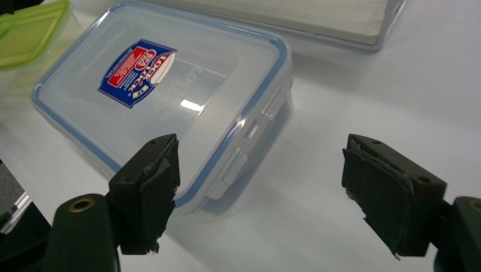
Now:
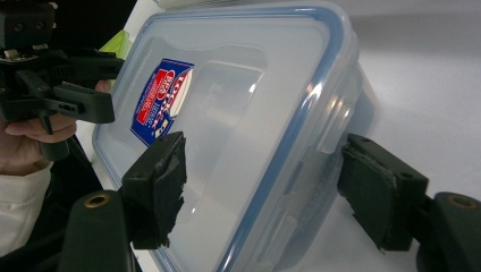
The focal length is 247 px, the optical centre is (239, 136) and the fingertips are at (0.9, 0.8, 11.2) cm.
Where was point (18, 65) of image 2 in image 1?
out of view
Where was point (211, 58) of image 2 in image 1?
[191, 49]
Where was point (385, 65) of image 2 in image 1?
[299, 84]
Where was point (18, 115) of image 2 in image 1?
out of view
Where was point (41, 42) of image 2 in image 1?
out of view
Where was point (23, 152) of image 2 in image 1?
out of view
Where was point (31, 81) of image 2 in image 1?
out of view
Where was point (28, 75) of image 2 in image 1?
out of view
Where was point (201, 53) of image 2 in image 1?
[182, 44]
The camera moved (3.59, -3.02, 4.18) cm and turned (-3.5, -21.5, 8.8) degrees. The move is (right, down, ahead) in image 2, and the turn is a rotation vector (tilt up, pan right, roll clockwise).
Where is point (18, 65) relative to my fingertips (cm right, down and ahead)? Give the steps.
In image 1: out of view, so can't triangulate
Depth ≈ 19.7 cm
Right of the camera ≈ -17.8 cm
Down from the camera ≈ -5.8 cm
Offset = (right, down, depth) - fingertips = (-17.8, -5.8, 19.7) - (0.9, 0.8, 11.2) = (-18.7, -6.6, 8.5) cm
Between the fingers? no
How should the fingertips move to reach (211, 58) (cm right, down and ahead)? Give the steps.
In image 1: (191, 49)
Lens distortion: small
Without the rotation = (191, 49) rotated by (3.5, 21.5, -8.8) degrees = (270, 34)
Parallax in x = 270 - 211 = 59 px
Pixels from centre = 270 - 239 = 31 px
Depth = (focal length × move right - pixels from centre × move ahead) / parallax = (247 × 3.59 - 31 × 4.18) / 59 = (886.73 - 129.58) / 59 = 757.15 / 59 = 12.8 cm
Right of the camera = (x - centre x) × depth / focal length = (211 - 239) × 12.8 / 247 = -1.5 cm
Down from the camera = (y - centre y) × depth / focal length = (58 - 136) × 12.8 / 247 = -4.0 cm
Offset = (right, down, depth) - fingertips = (-1.5, -4.0, 12.8) - (0.9, 0.8, 11.2) = (-2.4, -4.8, 1.6) cm
Between the fingers? no
